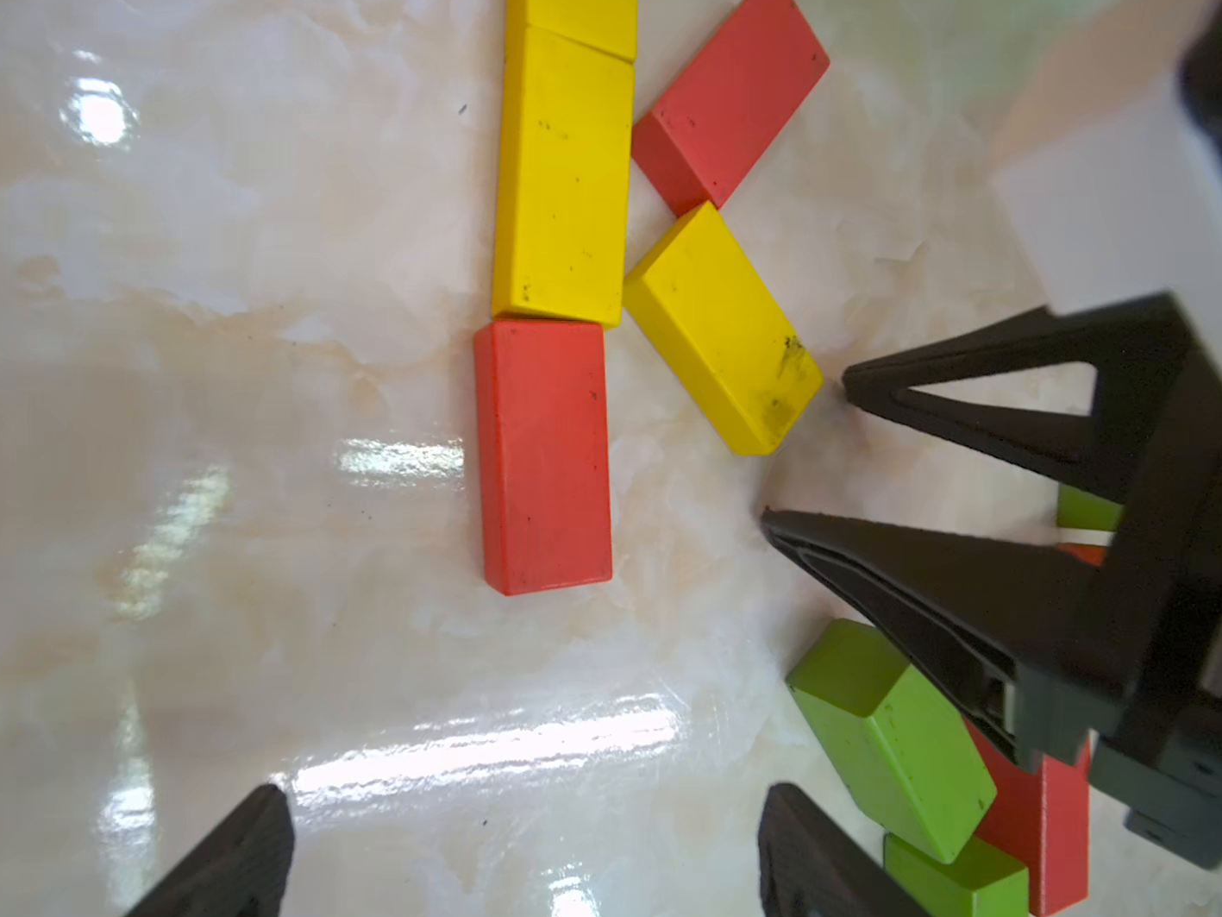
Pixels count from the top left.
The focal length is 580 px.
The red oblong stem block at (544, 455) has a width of 3 centimeters.
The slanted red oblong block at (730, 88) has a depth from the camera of 15 centimeters.
